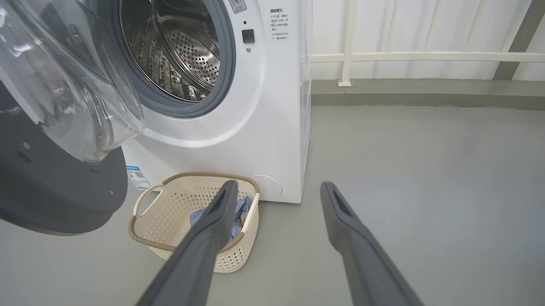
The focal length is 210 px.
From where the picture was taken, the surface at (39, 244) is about 58.2 centimeters away.
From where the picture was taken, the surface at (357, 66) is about 112.8 centimeters away.
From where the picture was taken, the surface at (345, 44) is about 101.3 centimeters away.
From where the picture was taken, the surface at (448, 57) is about 94.8 centimeters away.
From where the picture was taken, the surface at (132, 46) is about 48.1 centimeters away.
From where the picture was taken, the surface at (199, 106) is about 48.8 centimeters away.
